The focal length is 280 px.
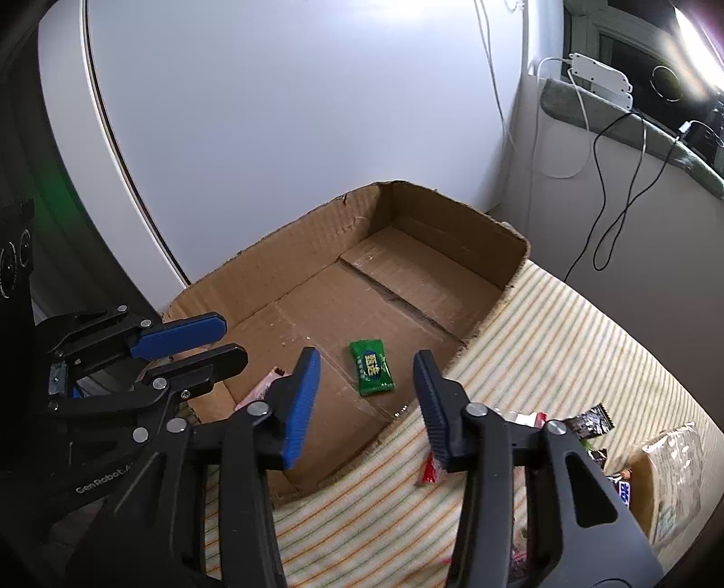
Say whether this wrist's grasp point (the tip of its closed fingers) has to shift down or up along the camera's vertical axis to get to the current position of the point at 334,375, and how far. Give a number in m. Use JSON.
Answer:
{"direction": "down", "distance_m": 0.028}

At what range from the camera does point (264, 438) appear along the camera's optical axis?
0.07 m

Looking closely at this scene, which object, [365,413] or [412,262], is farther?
[412,262]

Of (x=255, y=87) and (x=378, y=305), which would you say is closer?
(x=255, y=87)

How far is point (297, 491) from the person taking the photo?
138mm

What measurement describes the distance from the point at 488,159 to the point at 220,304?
1.587 ft

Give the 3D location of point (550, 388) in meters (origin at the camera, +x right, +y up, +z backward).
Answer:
(0.145, -0.079, -0.172)

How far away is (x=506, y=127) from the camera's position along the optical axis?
16.45 inches

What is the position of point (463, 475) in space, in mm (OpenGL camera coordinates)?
(64, -121, -142)

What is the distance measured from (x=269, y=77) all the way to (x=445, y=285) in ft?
0.77

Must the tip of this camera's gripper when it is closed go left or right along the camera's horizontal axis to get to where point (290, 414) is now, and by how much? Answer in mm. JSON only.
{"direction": "left", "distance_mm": 23}

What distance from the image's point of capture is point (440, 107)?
297mm

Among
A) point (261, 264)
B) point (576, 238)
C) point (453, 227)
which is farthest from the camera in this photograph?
point (576, 238)

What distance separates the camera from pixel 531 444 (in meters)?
0.06

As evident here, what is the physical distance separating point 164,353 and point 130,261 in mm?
101

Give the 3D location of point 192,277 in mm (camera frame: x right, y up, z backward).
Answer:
(-154, 9, -216)

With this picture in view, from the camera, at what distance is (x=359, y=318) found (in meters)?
0.23

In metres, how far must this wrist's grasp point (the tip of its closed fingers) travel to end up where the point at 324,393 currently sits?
0.07

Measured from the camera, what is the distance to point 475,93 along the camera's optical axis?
0.32 m

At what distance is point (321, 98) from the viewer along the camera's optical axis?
7.99 inches

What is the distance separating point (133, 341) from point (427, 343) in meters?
0.20

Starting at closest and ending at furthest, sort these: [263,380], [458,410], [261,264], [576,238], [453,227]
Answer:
[458,410], [263,380], [261,264], [453,227], [576,238]

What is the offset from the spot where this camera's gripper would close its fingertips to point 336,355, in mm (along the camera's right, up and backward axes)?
(-22, -15, -78)

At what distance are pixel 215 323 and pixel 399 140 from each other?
274 millimetres

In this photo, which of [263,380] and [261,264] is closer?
[263,380]

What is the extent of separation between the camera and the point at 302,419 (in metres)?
0.08

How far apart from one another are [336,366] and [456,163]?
35.0 centimetres
